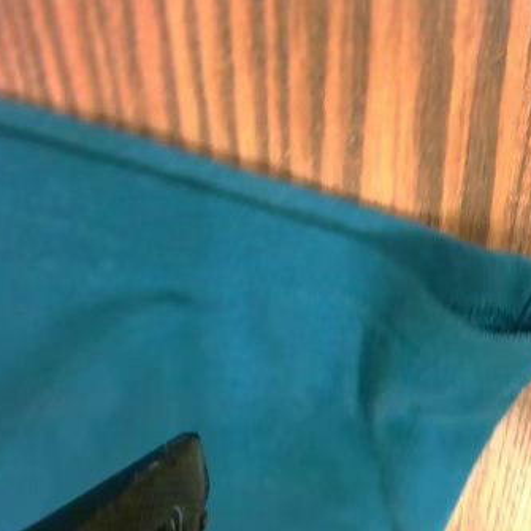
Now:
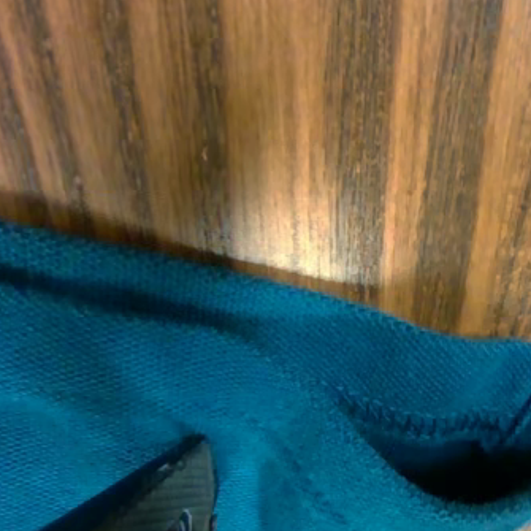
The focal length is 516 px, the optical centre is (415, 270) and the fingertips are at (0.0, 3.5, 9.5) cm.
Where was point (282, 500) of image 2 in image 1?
[379, 348]
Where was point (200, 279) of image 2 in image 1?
[345, 209]
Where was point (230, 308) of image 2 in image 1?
[361, 227]
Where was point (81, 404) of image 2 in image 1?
[271, 283]
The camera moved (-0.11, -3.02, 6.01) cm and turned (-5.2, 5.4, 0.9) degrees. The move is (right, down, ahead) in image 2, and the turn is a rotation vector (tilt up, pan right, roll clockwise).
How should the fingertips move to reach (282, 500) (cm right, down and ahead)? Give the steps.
In image 1: (379, 348)
Lens distortion: small
With the camera's turn undone = (379, 348) rotated by (5.2, -5.4, -0.9) degrees = (331, 302)
Parallax in y = 302 - 500 = -198 px
Pixels from centre = 302 - 270 = 32 px
Depth = (focal length × move down - pixels from centre × move ahead) / parallax = (516 × (-3.02) - 32 × 6.01) / (-198) = (-1558.32 - 192.32) / (-198) = -1750.64 / (-198) = 8.8 cm
Right of the camera = (x - centre x) × depth / focal length = (282 - 415) × 8.8 / 516 = -2.3 cm
Down from the camera = (y - centre y) × depth / focal length = (500 - 270) × 8.8 / 516 = 3.9 cm
Offset = (right, down, depth) - fingertips = (-2.3, 3.9, 8.8) - (0.0, 3.5, 9.5) = (-2.3, 0.4, -0.7) cm
Between the fingers? maybe
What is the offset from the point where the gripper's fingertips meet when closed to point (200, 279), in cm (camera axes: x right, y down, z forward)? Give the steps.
In image 1: (345, 209)
Lens distortion: small
With the camera's turn undone = (345, 209) rotated by (5.2, -5.4, -0.9) degrees = (292, 161)
Parallax in y = 161 - 279 = -118 px
Pixels from centre = 161 - 270 = -109 px
Depth = (focal length × move down - pixels from centre × move ahead) / parallax = (516 × (-3.02) - (-109) × 6.01) / (-118) = (-1558.32 - (-655.09)) / (-118) = -903.23 / (-118) = 7.7 cm
Right of the camera = (x - centre x) × depth / focal length = (200 - 415) × 7.7 / 516 = -3.2 cm
Down from the camera = (y - centre y) × depth / focal length = (279 - 270) × 7.7 / 516 = 0.1 cm
Offset = (right, down, depth) - fingertips = (-3.2, 0.1, 7.7) - (0.0, 3.5, 9.5) = (-3.2, -3.4, -1.8) cm
Between the fingers? no
